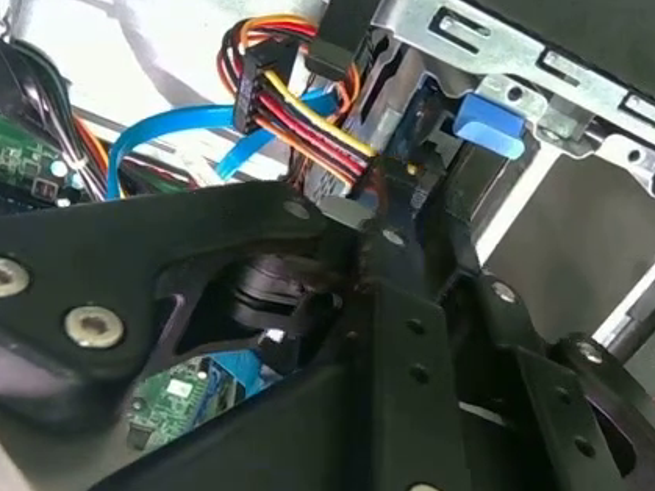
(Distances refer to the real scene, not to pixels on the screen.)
Prompt: Based on this photo, what's the distance between the spot at <82, 282> and the spot at <143, 160>?
Response: That's roughly 9.4 inches.

Prompt: Compute the depth of the spot at <82, 282> in camera coordinates.
Response: The spot at <82, 282> sits about 3.1 inches away.

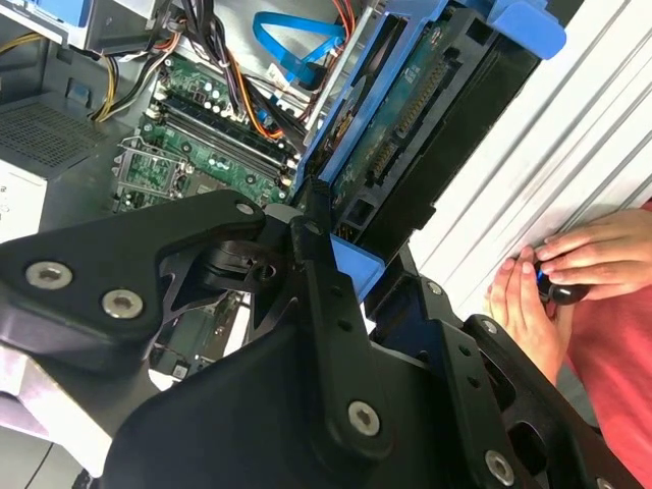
Prompt: Based on this photo, what's the distance between the spot at <55, 323> and the spot at <384, 201>?
Response: That's roughly 3.5 inches.

Prompt: Compute the depth of the spot at <55, 323> in camera coordinates.
Response: The spot at <55, 323> sits about 2.4 inches away.

